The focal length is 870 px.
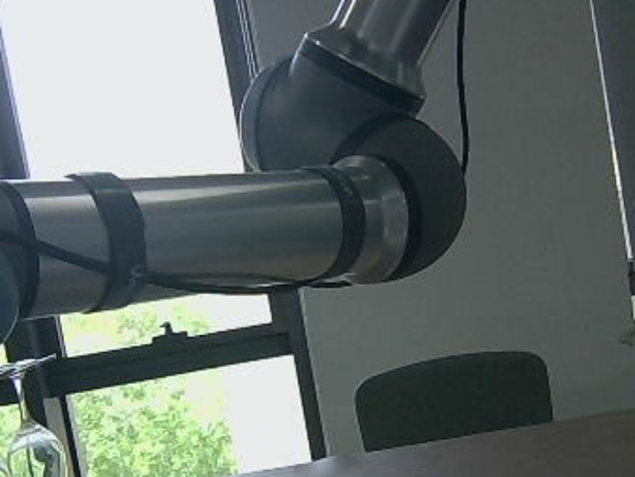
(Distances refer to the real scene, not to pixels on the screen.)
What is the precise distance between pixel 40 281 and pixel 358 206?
214 millimetres

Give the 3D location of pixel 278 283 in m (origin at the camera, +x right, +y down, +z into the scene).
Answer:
(-0.025, 0.029, 0.568)

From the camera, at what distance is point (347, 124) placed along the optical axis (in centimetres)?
65.7

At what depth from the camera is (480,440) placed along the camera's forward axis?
1.29 metres

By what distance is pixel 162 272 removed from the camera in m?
0.51

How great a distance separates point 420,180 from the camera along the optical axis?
630 millimetres

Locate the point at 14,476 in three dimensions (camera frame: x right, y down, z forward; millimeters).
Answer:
(-428, 336, 1222)

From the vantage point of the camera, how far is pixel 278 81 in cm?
68.3

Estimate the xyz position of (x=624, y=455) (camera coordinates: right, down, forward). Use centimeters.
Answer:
(39.4, 27.8, 108.3)

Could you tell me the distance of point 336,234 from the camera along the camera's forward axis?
574 mm

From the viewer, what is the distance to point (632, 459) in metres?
1.06

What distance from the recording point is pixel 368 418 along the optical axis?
1.89 meters

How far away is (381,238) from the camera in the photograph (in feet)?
1.98

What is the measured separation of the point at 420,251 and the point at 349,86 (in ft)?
0.43
